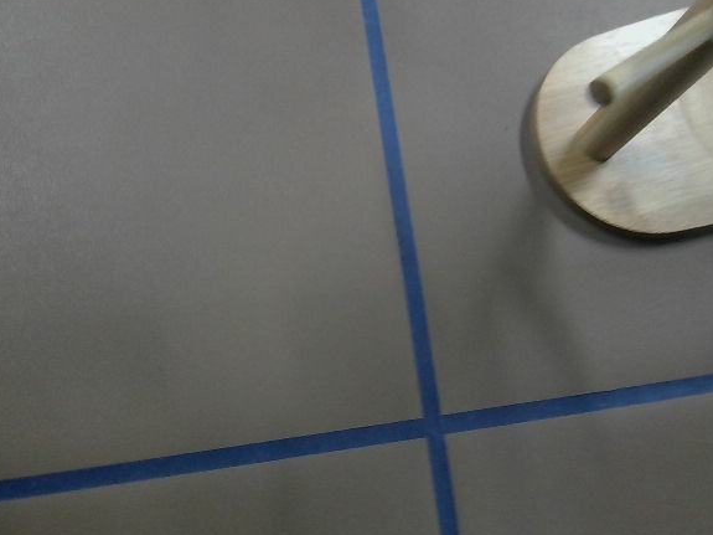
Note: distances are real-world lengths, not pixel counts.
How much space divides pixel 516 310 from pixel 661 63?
0.514 ft

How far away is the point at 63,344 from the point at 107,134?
11.9 centimetres

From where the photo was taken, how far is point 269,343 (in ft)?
1.01

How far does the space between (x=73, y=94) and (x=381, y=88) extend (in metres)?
0.18

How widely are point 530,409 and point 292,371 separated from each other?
12.8 cm

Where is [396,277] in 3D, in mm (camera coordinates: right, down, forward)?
(22, 5, 319)

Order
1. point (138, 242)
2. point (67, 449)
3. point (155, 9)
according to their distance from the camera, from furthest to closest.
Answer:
point (155, 9), point (138, 242), point (67, 449)

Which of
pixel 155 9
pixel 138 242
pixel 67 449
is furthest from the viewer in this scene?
pixel 155 9

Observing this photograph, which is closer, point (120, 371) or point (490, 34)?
point (120, 371)

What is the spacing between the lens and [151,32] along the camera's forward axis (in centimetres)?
34.7

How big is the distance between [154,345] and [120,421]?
0.04 m

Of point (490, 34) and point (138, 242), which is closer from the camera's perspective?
point (138, 242)

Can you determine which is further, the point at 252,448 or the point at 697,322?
the point at 697,322

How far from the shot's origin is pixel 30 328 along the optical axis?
0.31 m

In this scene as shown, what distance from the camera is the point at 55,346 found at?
304 mm

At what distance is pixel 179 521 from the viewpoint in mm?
287

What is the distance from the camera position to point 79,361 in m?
0.30

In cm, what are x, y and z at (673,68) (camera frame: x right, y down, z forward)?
(13.3, -8.3, 23.8)

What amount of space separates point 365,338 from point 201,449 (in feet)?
0.33

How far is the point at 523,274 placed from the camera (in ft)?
1.06

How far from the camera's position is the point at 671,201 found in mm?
325

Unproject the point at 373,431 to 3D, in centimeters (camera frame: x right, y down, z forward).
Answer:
(0.9, 8.5, 30.0)

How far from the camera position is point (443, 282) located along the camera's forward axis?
320 millimetres
